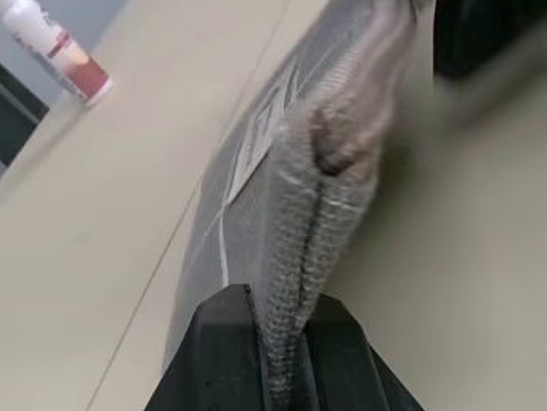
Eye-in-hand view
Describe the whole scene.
A black gripper is holding a piece of grey fabric by its folded edge, and the fabric stretches up and away from the camera. Behind it is a pale, cream-coloured surface with a thin seam line. A white and red container stands near one corner, and a dark object is partly in view on the other side.
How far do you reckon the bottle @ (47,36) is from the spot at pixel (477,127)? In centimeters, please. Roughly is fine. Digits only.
45
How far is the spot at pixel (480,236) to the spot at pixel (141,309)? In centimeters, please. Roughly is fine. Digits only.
15
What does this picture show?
It shows a close-up of a dark gripper pinching grey cloth above a light-coloured surface.
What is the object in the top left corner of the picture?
A white and red bottle or canister
